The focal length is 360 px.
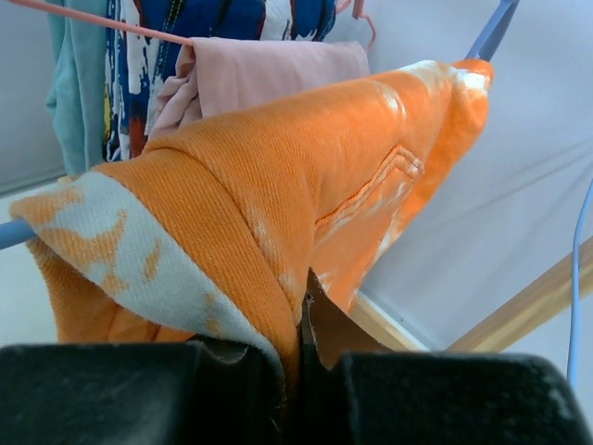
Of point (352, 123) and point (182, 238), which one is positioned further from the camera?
point (352, 123)

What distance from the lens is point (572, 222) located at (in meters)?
0.449

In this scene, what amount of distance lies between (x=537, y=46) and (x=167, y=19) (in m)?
0.392

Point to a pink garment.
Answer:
(269,74)

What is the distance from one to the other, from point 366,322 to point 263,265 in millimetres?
515

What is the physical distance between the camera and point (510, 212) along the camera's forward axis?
0.485 m

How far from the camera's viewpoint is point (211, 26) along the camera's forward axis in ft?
1.112

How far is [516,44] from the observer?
16.12 inches

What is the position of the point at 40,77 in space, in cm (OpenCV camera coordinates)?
(-38.1, -22.0, 53.4)

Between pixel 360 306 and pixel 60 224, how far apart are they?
530 mm

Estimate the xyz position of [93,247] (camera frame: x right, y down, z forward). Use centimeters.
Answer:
(-4.0, 0.4, 7.0)

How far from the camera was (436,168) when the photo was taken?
247 millimetres

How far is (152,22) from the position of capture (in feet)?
1.015

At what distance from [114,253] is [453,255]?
56.2 centimetres

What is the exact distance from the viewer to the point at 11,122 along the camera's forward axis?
1.779ft

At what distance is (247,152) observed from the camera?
0.291ft

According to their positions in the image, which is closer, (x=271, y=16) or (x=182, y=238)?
(x=182, y=238)
